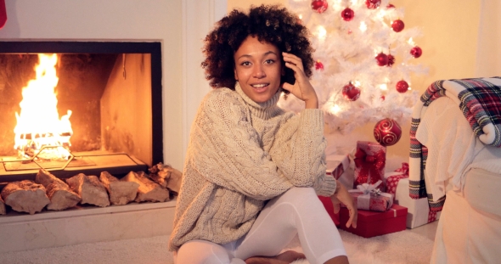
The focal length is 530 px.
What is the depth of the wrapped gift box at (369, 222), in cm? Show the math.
Endpoints: (339, 224), (407, 218)
Physical span ≈ 30.9 cm
Apparent span = √((407 - 339)² + (224 - 218)²) = 68 px
Distance from the camera = focal length · physical span / apparent span = 530 · 30.9 / 68 = 240.8 cm
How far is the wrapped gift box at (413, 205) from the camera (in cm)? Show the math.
Endpoints: (391, 171), (417, 227)
Physical span ≈ 30.0 cm
Apparent span = √((417 - 391)² + (227 - 171)²) = 62 px
Distance from the camera = focal length · physical span / apparent span = 530 · 30.0 / 62 = 256.5 cm
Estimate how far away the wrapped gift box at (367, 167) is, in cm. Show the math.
Endpoints: (369, 141), (369, 183)
Physical span ≈ 21.5 cm
Apparent span = 183 - 141 = 42 px
Distance from the camera = focal length · physical span / apparent span = 530 · 21.5 / 42 = 271.3 cm
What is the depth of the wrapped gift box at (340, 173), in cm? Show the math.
Endpoints: (349, 153), (349, 189)
Physical span ≈ 18.3 cm
Apparent span = 189 - 153 = 36 px
Distance from the camera = focal length · physical span / apparent span = 530 · 18.3 / 36 = 269.4 cm
